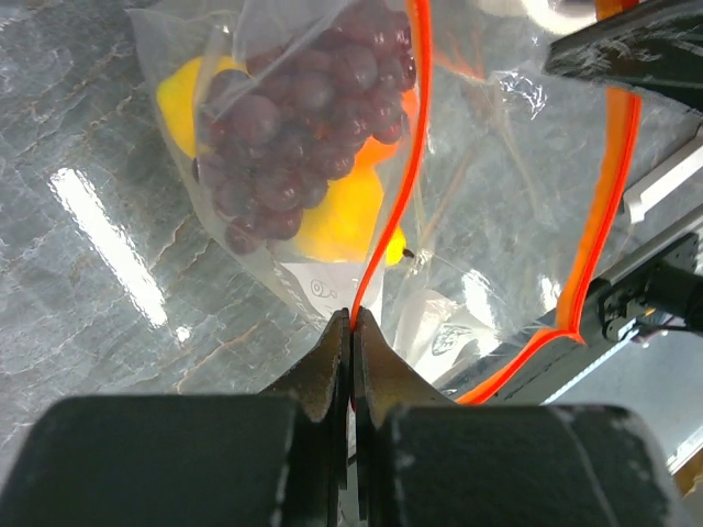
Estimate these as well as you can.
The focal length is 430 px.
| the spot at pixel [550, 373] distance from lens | 56 cm |
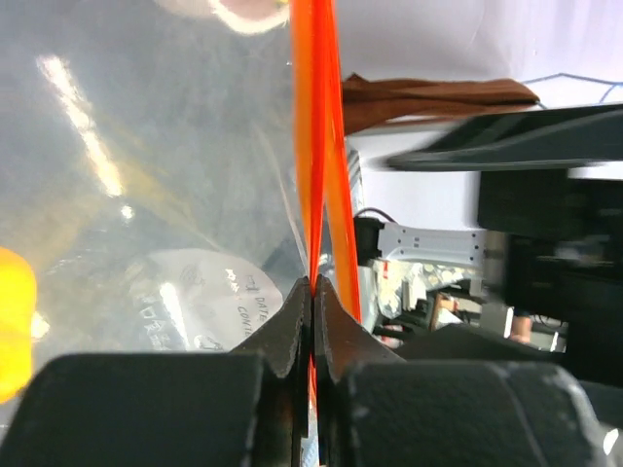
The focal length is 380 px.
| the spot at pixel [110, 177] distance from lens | 33 cm |
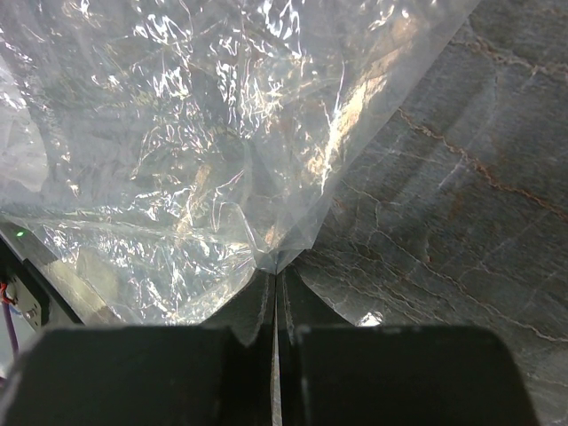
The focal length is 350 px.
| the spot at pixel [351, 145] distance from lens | 11 cm |
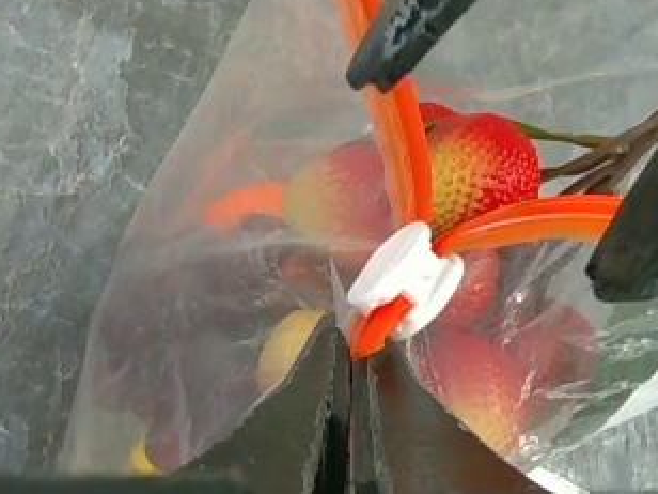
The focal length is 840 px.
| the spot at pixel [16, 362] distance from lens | 35 cm |
